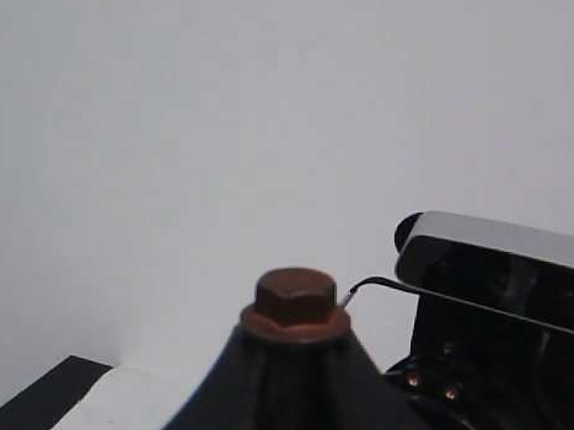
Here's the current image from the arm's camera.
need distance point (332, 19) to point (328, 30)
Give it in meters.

0.011 meters

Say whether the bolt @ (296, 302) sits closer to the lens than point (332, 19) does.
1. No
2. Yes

2

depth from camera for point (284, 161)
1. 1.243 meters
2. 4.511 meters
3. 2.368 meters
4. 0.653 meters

4

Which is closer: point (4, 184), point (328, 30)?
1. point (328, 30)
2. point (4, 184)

1

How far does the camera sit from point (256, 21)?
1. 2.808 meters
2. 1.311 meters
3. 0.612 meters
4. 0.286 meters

3

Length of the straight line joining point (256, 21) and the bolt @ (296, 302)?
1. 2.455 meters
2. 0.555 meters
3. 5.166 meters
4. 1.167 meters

2

